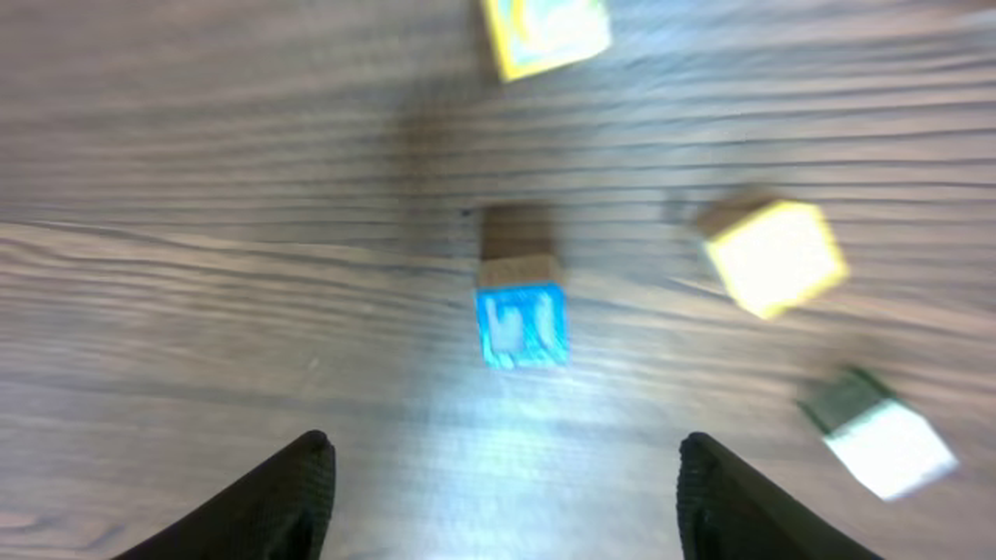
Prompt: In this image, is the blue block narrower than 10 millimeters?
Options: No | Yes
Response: No

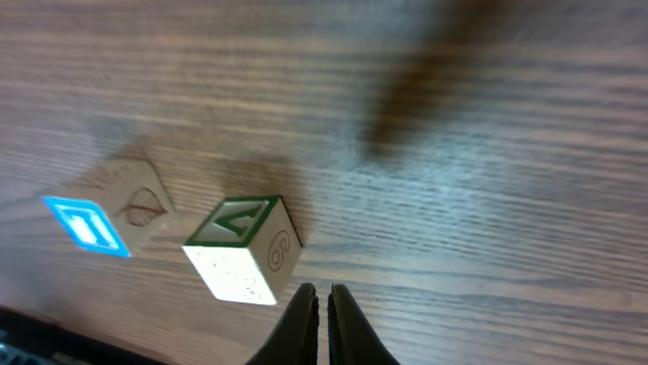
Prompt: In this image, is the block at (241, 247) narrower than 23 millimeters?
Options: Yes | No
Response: No

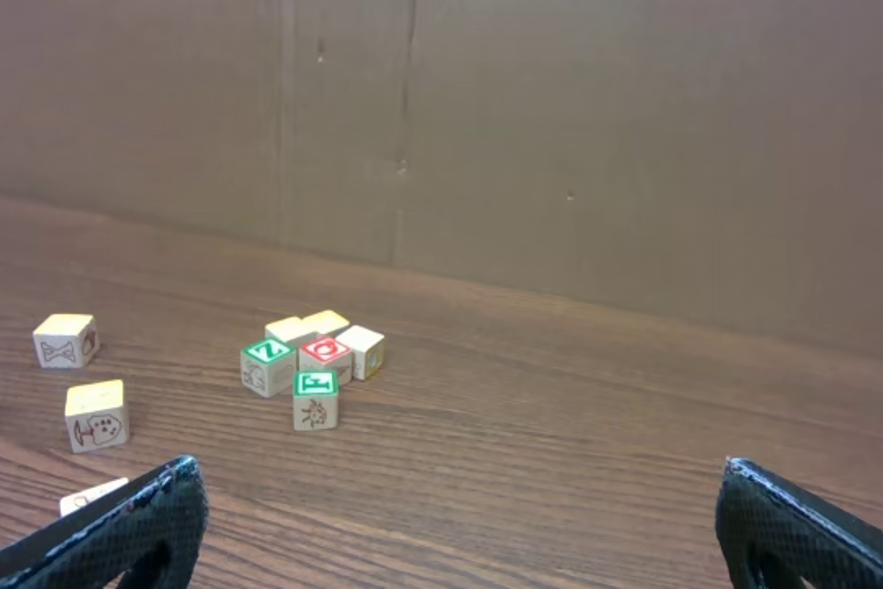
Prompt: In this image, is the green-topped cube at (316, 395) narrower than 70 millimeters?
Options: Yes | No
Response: Yes

